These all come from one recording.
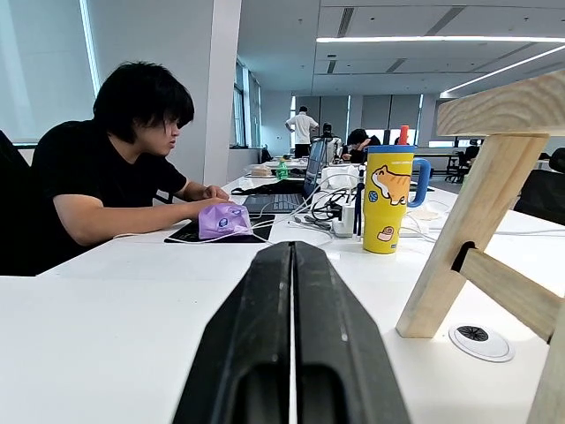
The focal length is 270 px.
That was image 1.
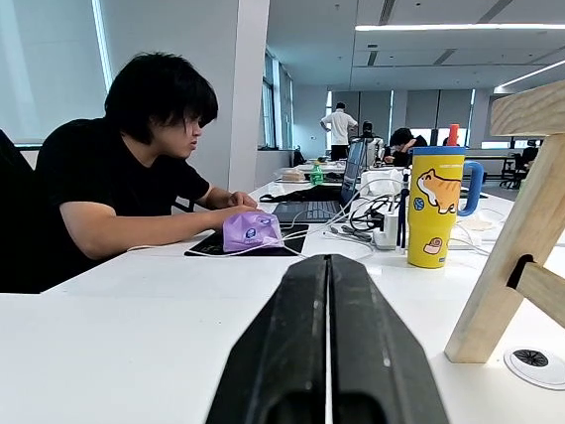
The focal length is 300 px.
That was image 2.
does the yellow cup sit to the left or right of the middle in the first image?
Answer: right
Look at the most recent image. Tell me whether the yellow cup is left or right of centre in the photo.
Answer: right
